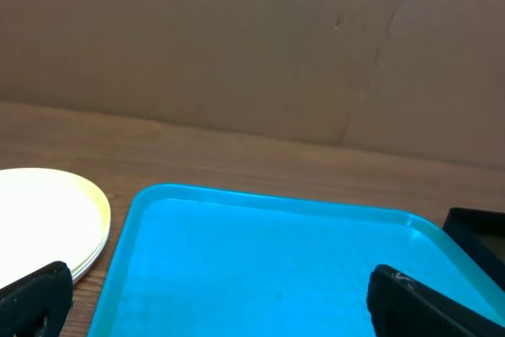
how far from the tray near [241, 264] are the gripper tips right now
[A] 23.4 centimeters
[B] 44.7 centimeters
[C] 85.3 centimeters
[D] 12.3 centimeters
A
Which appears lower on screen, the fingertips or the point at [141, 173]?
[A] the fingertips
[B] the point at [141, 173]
A
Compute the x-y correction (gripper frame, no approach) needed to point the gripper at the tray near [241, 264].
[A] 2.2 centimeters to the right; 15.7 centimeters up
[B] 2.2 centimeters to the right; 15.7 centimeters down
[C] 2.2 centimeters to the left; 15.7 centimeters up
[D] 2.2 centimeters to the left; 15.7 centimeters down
B
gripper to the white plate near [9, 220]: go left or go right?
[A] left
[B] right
A
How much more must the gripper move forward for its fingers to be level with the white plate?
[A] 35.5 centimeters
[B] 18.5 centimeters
B
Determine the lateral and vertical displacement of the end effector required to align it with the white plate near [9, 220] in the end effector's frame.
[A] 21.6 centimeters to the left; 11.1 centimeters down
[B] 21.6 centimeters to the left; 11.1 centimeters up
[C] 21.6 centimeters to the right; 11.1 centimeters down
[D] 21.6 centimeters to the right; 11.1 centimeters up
A
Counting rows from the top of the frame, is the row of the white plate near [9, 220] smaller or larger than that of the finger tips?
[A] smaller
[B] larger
A
